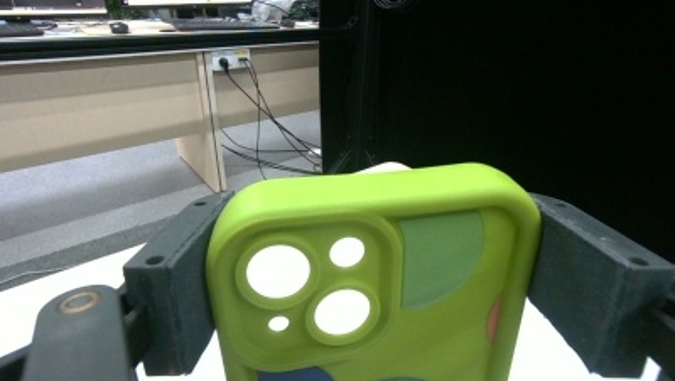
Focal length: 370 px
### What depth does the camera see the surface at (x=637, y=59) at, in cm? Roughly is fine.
78 cm

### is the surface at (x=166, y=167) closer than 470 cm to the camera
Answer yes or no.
yes

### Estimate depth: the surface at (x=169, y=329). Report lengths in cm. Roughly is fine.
7 cm

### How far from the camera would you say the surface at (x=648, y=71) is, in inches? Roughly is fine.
30 in

